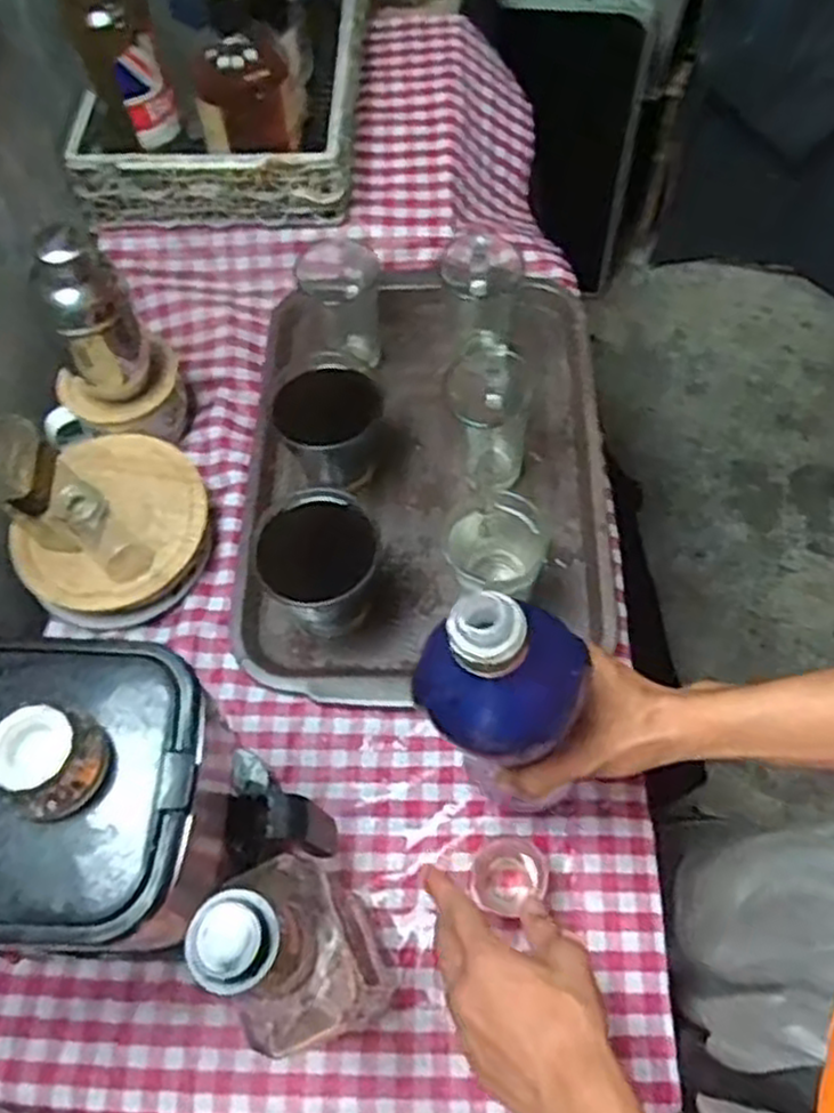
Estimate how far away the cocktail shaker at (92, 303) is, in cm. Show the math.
Opposite edges: (56, 225), (132, 400)
Real span: about 14.4 cm
Span in pixels = sqrt((132 - 56)^2 + (400 - 225)^2) = 191 px
Focal length: about 850 px
Distance from the camera = focal length * real span / span in pixels = 850 * 14.4 / 191 = 64.1 cm
